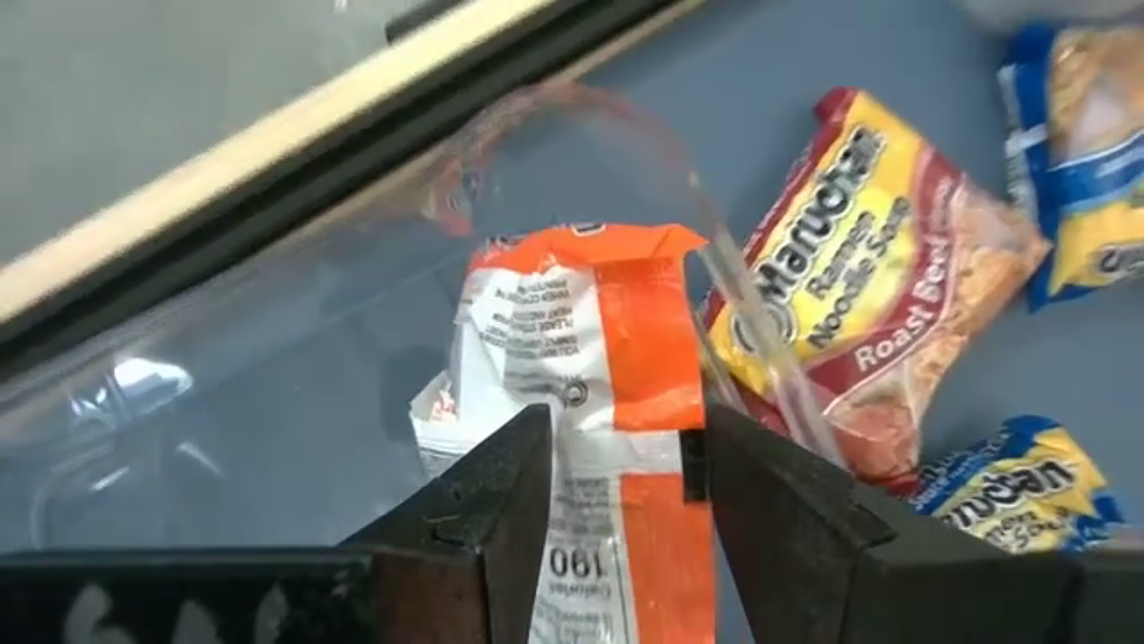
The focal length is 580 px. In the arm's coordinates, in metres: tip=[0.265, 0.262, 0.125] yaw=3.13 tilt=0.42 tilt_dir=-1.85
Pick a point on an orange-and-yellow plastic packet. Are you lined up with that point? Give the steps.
Orange-and-yellow plastic packet: pixel (578, 340)
Going straight down, the gripper lands at: (630, 428)
Error right in the picture ≈ -0.010 m
Error up in the picture ≈ 0.016 m
Picture right, in the arm's axes = (cos(yaw), sin(yaw)) = (cos(3.13), sin(3.13)) = (-1.000, 0.012)
Picture up, in the arm's axes = (-sin(yaw), cos(yaw)) = (-0.012, -1.000)
Move = error right × picture right + error up × picture up = -0.010 × (-1.000, 0.012) + 0.016 × (-0.012, -1.000) = (0.010, -0.016) m
Target = tip + move = (0.265, 0.262) + (0.010, -0.016) = (0.275, 0.246) m
Distance to move = √(0.010² + (-0.016)²) = 0.019 m
Lined up (within 0.02 m)? 0.019 < 0.02, so yes
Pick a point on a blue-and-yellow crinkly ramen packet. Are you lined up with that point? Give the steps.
Blue-and-yellow crinkly ramen packet: pixel (1075, 70)
Going straight down, the gripper lands at: (630, 428)
Error right in the picture ≈ 0.200 m
Error up in the picture ≈ 0.126 m
Picture right, in the arm's axes = (cos(yaw), sin(yaw)) = (cos(3.13), sin(3.13)) = (-1.000, 0.012)
Picture up, in the arm's axes = (-sin(yaw), cos(yaw)) = (-0.012, -1.000)
Move = error right × picture right + error up × picture up = 0.200 × (-1.000, 0.012) + 0.126 × (-0.012, -1.000) = (-0.202, -0.124) m
Target = tip + move = (0.265, 0.262) + (-0.202, -0.124) = (0.063, 0.138) m
Distance to move = √((-0.202)² + (-0.124)²) = 0.237 m
Lined up (within 0.02 m)? 0.237 ≥ 0.02, so no
